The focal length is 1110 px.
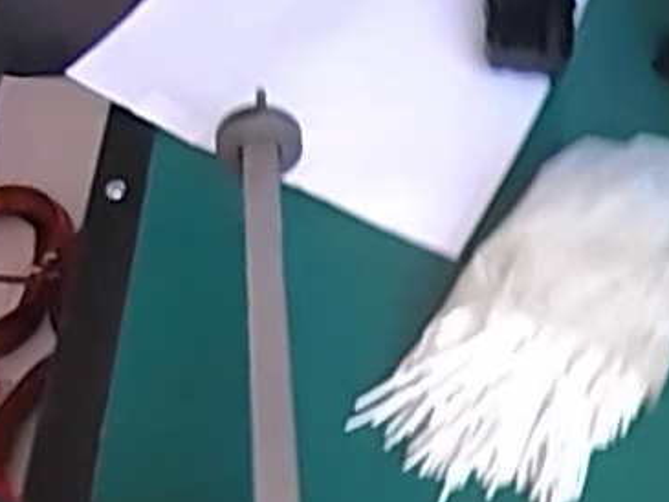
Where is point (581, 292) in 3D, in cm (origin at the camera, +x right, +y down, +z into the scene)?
(11.4, 1.9, 52.1)

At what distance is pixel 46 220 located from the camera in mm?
1080

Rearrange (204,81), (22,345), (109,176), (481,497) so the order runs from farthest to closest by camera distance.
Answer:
(22,345)
(204,81)
(109,176)
(481,497)

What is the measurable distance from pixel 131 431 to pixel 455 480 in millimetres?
202

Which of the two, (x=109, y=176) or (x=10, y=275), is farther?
(x=10, y=275)

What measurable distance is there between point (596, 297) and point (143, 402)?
0.250 metres

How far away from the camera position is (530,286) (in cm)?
52.5

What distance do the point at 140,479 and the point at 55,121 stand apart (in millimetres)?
677

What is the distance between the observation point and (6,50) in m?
1.167

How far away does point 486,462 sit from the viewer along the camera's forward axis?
0.490 metres

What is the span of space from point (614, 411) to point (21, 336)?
0.612m

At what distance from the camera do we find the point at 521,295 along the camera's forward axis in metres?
0.523

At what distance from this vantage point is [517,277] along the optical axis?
0.530 meters

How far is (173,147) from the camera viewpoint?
0.619m

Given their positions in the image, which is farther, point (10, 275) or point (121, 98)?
point (10, 275)

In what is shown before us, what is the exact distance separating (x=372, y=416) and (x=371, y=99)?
23.2 cm

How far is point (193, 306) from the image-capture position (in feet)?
2.014

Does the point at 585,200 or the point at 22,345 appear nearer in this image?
the point at 585,200

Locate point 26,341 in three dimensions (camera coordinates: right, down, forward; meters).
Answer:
(-0.267, 0.078, 0.964)

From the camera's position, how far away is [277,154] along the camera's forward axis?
542 mm

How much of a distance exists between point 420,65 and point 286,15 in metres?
0.094

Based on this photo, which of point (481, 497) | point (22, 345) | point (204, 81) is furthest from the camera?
point (22, 345)

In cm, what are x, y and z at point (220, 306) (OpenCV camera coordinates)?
(-6.3, 3.0, 61.4)
